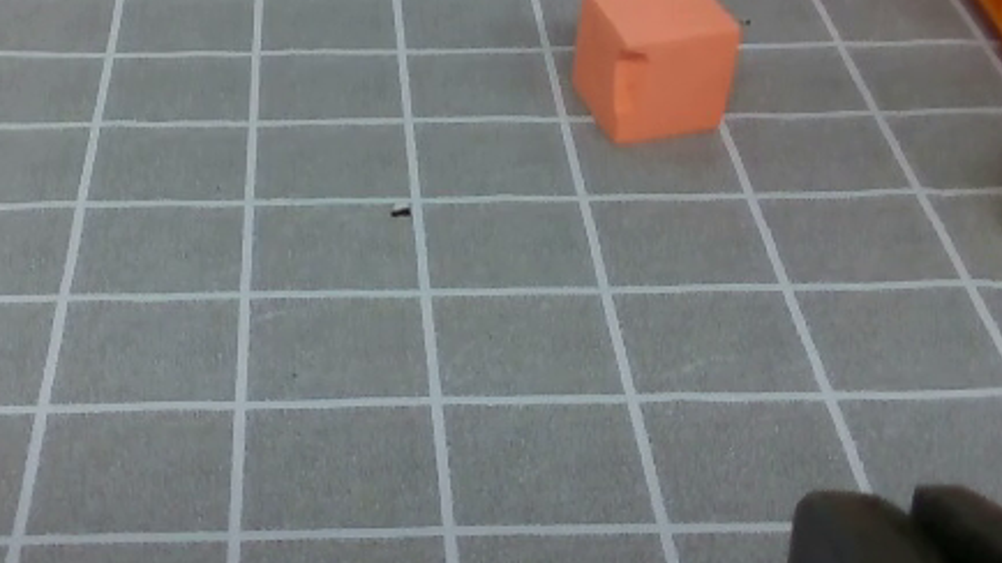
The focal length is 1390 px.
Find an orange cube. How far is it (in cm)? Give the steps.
Location: (656, 38)
Endpoints: (576, 68), (738, 45)
Size in pixels = sqrt((738 - 576)**2 + (68 - 45)**2) = 164 px
Actual size ~ 5.1 cm
Depth = focal length * actual size / size in pixels = 1390 * 5.1 / 164 = 43.2 cm
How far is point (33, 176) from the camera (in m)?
0.417
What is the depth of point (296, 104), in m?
0.445
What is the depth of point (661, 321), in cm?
37.2
